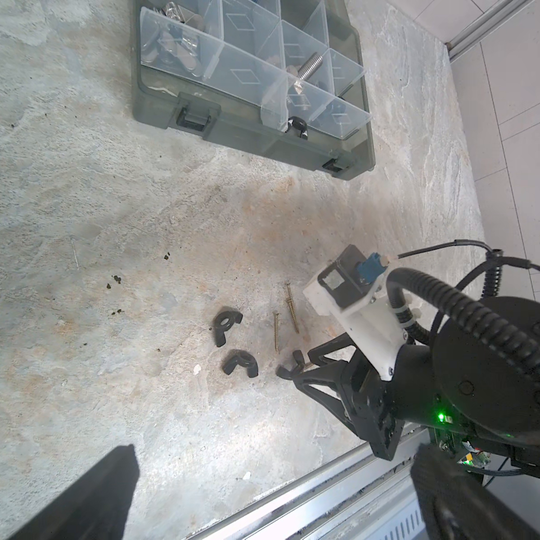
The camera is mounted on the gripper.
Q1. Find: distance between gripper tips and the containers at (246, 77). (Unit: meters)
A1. about 0.356 m

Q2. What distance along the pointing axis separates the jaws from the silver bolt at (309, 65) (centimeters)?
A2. about 40.1 cm

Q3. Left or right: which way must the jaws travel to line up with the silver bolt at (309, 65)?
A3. right

